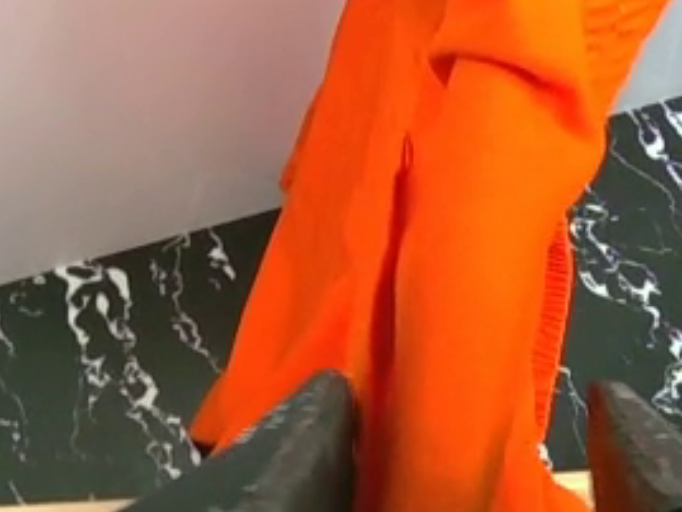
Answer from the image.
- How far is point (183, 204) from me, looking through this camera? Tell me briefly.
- The z-distance from the camera to point (183, 204) is 64.8 centimetres.
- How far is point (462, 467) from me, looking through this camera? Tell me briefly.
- The z-distance from the camera to point (462, 467) is 12.6 centimetres.
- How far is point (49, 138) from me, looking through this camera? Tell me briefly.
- The z-distance from the camera to point (49, 138) is 55.6 centimetres.
